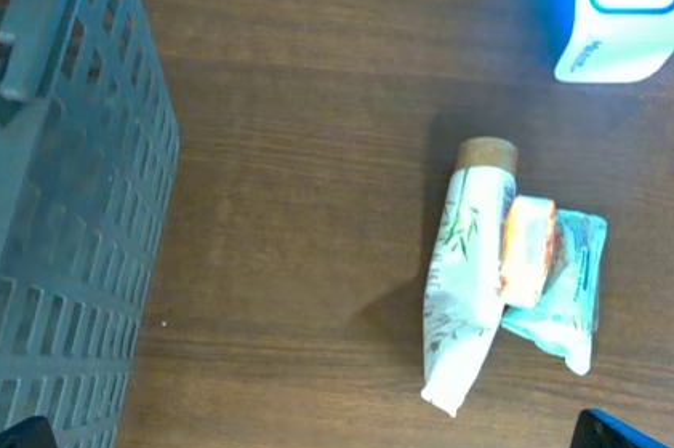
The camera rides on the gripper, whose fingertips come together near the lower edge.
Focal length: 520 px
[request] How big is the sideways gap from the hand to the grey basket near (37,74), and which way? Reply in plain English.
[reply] Measured left/right from the fingertips, the grey basket near (37,74) sits 9.4 cm to the left.
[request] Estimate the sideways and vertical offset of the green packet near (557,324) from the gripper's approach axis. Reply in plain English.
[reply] The in-plane displacement from the gripper axis to the green packet near (557,324) amounts to 17.4 cm to the right and 13.6 cm down.
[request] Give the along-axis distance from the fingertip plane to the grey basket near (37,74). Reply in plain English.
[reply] Only counting the approach direction, the grey basket near (37,74) is forward of the fingertip plane by 11.2 cm.
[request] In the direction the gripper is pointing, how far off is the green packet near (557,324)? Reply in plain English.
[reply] The green packet near (557,324) lies ahead of the gripper tips, along the gripper axis, by 24.7 cm.
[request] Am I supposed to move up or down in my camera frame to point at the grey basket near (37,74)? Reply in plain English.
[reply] Per the wrist feed, pointing the jaws at the grey basket near (37,74) needs a move up.
